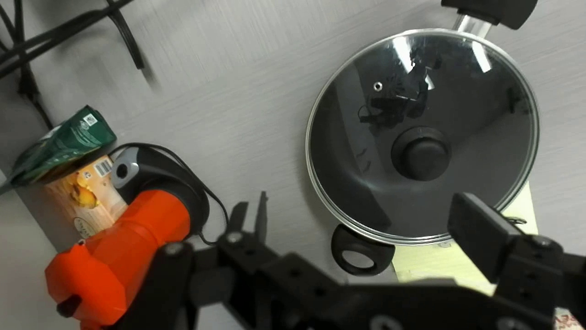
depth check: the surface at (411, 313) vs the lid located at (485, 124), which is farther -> lid located at (485, 124)
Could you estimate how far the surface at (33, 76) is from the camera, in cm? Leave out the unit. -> 56.9
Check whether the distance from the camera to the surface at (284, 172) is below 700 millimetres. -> yes
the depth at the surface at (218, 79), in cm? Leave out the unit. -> 52.2
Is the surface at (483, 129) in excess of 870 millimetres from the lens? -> no
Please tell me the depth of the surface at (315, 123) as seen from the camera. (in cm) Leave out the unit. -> 40.2
